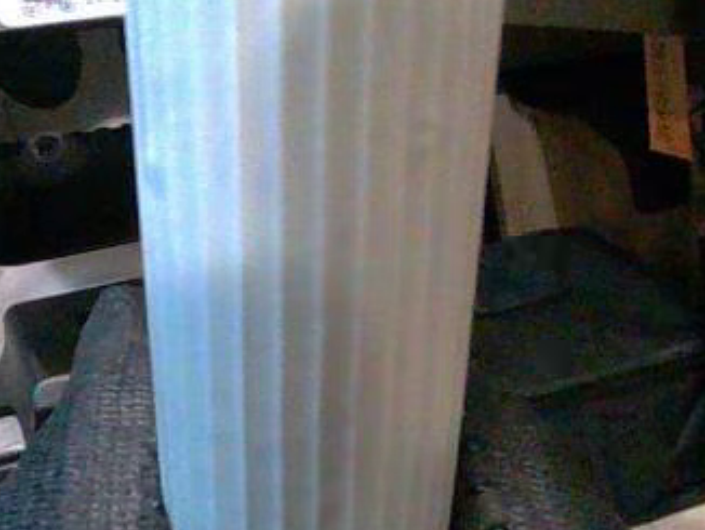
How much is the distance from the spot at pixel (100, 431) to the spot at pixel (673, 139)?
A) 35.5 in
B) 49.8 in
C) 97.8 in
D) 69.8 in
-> B)
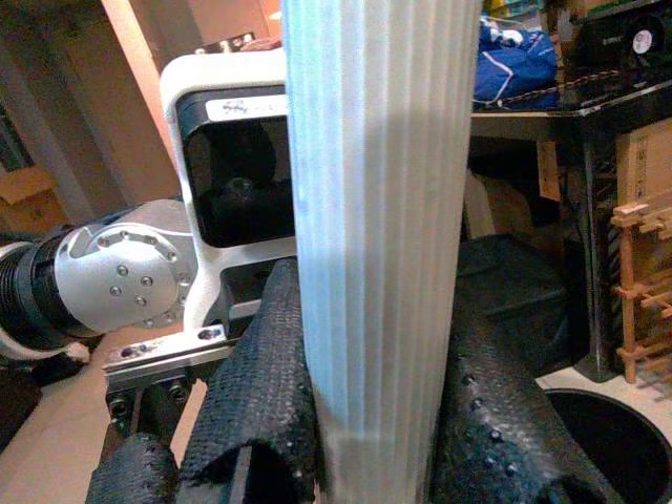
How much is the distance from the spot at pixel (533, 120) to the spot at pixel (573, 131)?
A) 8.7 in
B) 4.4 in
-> B)
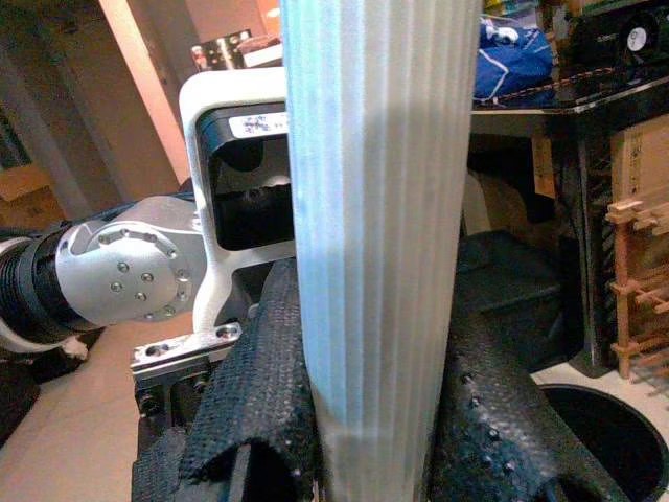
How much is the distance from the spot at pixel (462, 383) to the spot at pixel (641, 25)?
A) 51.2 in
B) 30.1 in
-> A)
